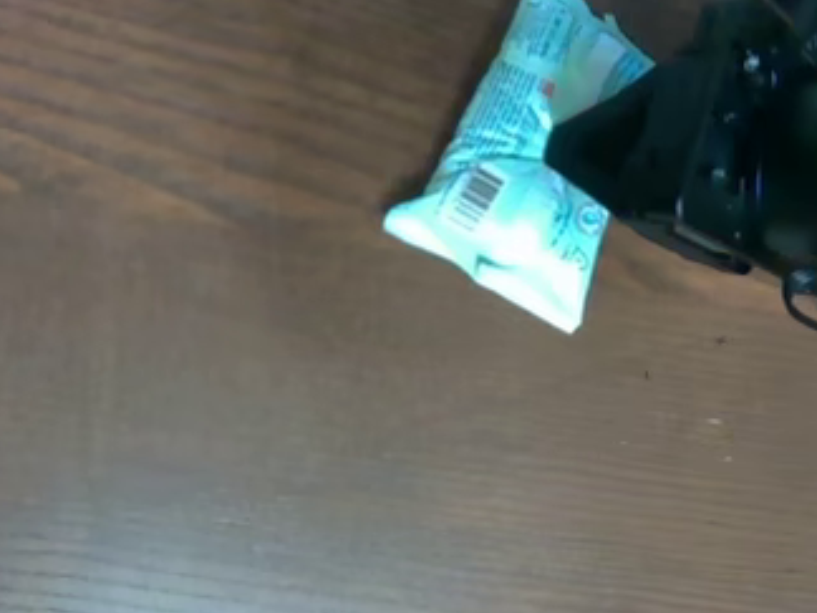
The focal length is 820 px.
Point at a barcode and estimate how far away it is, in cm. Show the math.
Pixel: (482, 190)
Opposite edges: (459, 223), (492, 173)
Size in pixels = √((492 - 459)² + (223 - 173)²) = 60 px
Physical size ≈ 2.3 cm
Depth = focal length · physical size / size in pixels = 820 · 2.3 / 60 = 31.4 cm
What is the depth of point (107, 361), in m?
0.31
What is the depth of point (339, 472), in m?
0.33
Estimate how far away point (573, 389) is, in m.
0.35
